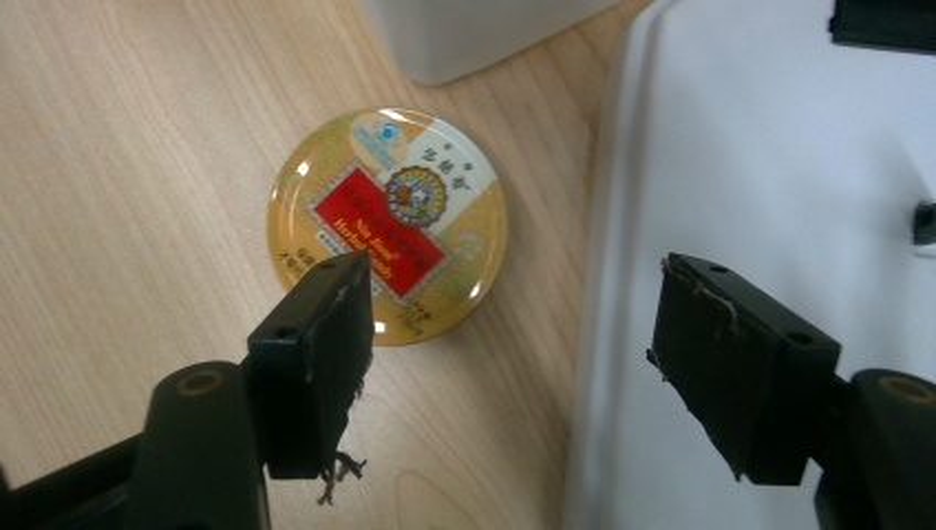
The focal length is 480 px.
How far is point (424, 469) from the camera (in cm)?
16.1
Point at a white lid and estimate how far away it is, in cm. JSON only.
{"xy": [751, 142], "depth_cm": 13.9}
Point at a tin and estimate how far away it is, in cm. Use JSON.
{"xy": [385, 221], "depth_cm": 13.9}
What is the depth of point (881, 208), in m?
0.139
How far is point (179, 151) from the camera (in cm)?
16.1
